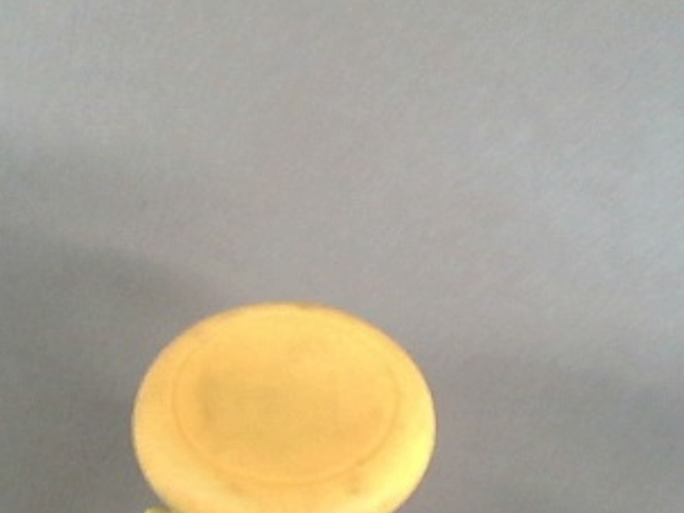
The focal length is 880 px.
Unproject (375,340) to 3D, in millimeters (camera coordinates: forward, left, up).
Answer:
(121, -5, -12)

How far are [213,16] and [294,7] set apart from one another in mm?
22

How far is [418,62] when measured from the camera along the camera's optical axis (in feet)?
0.79

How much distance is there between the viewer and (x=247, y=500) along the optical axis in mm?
104

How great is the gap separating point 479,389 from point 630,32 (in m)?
0.11

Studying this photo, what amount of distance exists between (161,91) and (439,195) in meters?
0.08

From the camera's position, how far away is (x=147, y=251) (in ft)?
0.80

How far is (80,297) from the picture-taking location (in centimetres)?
24.3

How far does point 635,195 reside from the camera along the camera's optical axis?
0.808 feet

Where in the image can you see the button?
(287, 423)

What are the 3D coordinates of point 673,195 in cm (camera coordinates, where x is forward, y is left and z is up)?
(24.7, -9.3, 1.7)

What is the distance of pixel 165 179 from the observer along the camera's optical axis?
0.792 ft

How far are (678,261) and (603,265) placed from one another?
0.02 metres

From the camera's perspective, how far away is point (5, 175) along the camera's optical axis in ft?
0.79

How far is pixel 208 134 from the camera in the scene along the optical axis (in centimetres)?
24.1
